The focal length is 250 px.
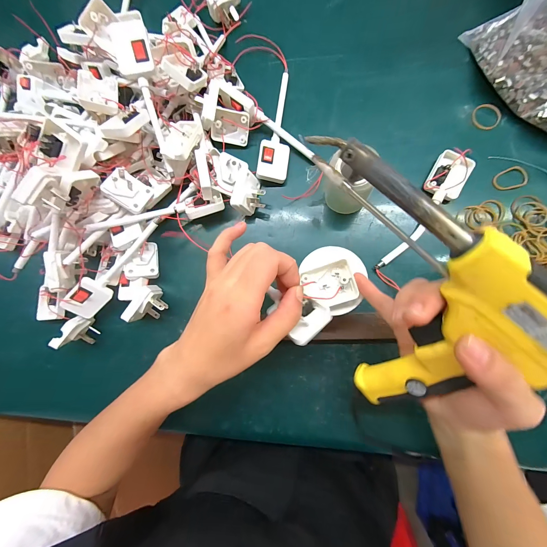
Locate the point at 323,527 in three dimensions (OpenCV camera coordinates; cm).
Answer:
(4.5, 22.9, 22.7)

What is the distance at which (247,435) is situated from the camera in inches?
11.81

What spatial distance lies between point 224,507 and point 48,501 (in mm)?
147

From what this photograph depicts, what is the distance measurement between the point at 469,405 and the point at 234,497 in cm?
22.6

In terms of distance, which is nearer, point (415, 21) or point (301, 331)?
point (301, 331)

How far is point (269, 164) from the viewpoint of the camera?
1.042 ft

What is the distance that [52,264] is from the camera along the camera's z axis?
0.293 metres

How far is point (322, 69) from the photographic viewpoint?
34.3 cm

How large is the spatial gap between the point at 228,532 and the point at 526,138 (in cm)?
51.1

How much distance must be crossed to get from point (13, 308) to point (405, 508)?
117.5cm

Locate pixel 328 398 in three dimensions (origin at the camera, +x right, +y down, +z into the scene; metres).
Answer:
(0.064, 0.144, 0.290)

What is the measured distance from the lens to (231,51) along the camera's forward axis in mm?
369

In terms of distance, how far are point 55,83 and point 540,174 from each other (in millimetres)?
666

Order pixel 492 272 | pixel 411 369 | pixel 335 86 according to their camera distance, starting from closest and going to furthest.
pixel 492 272
pixel 411 369
pixel 335 86

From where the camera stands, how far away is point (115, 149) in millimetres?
307

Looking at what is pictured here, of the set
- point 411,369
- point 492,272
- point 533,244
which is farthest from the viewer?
point 533,244

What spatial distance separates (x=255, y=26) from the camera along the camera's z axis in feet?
1.190

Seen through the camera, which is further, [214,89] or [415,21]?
[415,21]

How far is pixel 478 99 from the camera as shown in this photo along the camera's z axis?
31.0 cm

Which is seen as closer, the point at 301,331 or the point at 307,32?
the point at 301,331

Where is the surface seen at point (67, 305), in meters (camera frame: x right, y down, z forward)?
(-0.250, 0.039, 0.307)

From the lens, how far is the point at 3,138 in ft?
1.001
